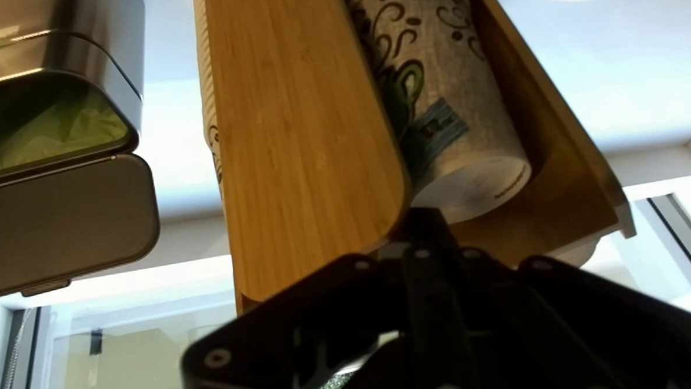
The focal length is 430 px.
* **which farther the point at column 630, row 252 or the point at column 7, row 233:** the point at column 630, row 252
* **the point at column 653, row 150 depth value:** 124.2cm
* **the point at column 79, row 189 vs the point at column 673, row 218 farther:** the point at column 673, row 218
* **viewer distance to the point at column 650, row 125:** 111.9cm
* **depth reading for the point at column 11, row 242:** 41.3cm
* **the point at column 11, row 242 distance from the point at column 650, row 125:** 134.3cm
